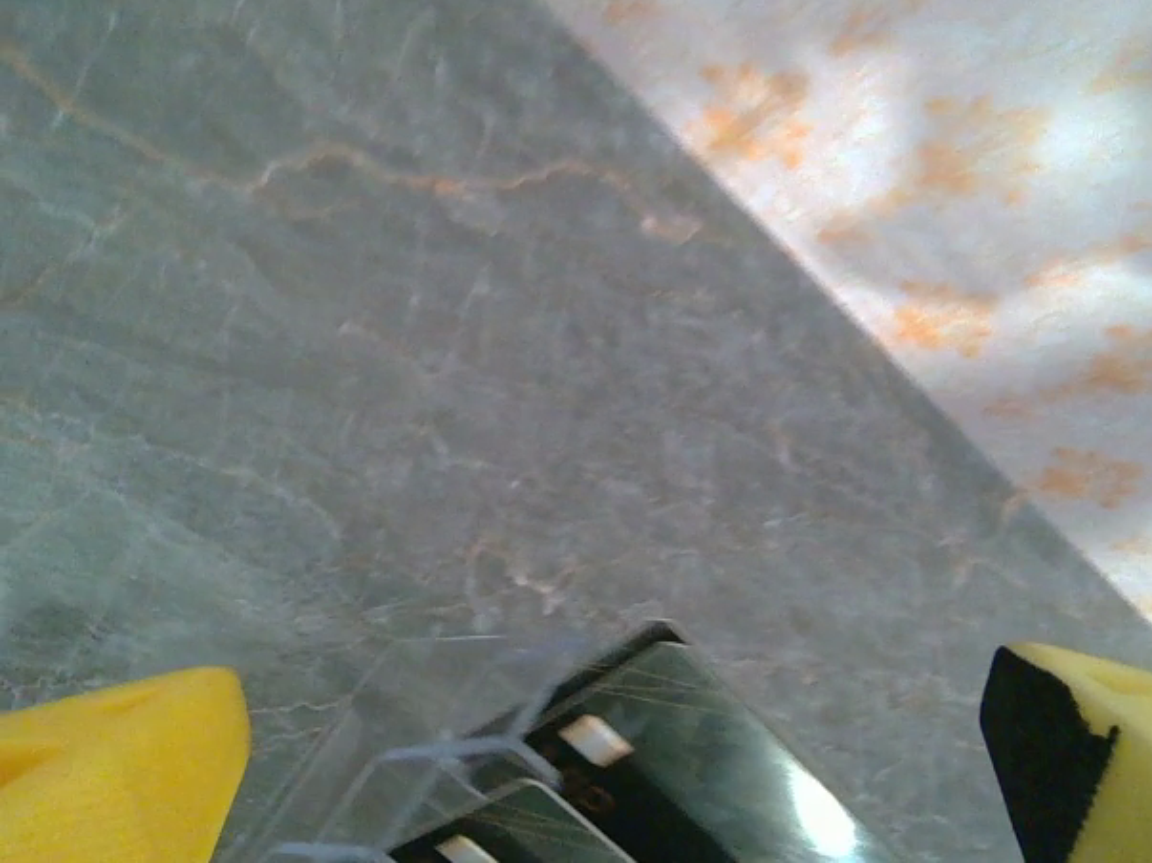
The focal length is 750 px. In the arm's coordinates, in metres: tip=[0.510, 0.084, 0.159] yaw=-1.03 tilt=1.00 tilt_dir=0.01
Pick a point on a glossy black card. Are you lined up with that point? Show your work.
Glossy black card: at (707, 749)
Going straight down, the gripper lands at: (292, 686)
Gap right in the picture ~ 0.051 m
Gap up in the picture ~ -0.012 m
Picture right, in the arm's axes = (cos(yaw), sin(yaw)) = (cos(-1.03), sin(-1.03)) = (0.515, -0.857)
Picture up, in the arm's axes = (-sin(yaw), cos(yaw)) = (0.857, 0.515)
Move = gap right * picture right + gap up * picture up = 0.051 * (0.515, -0.857) + (-0.012) * (0.857, 0.515) = (0.016, -0.050) m
Target = tip + move = (0.510, 0.084) + (0.016, -0.050) = (0.526, 0.034) m
Length of the move = sqrt(0.016**2 + (-0.050)**2) = 0.052 m
Lined up (within 0.02 m)? 0.052 >= 0.02, so no
